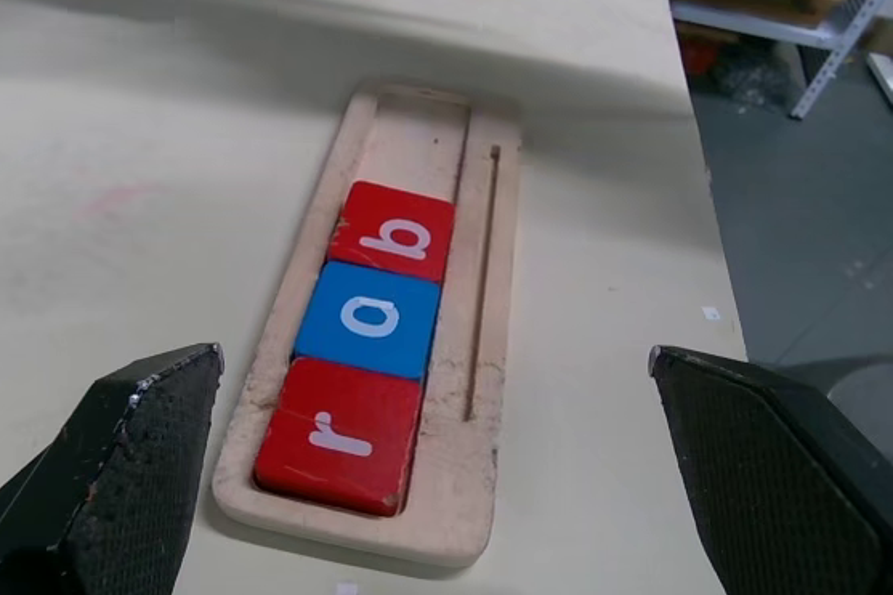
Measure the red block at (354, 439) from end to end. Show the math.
Physical size ≈ 3.0 cm
Opposite edges: (271, 420), (410, 452)
Apparent size = √((410 − 271)² + (452 − 420)²) = 143 px
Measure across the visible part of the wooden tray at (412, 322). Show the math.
Physical size ≈ 5.8 cm
Opposite edges: (278, 293), (505, 342)
Apparent size = √((505 − 278)² + (342 − 293)²) = 232 px
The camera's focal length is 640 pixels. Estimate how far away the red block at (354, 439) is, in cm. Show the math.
Distance = focal length × physical size ÷ apparent size = 640 × 3.0 ÷ 143 = 13.4 cm
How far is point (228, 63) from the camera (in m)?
0.237
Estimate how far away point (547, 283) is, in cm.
18.1
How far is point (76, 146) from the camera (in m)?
0.204
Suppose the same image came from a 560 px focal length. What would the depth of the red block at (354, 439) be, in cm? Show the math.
Distance = focal length × physical size ÷ apparent size = 560 × 3.0 ÷ 143 = 11.7 cm
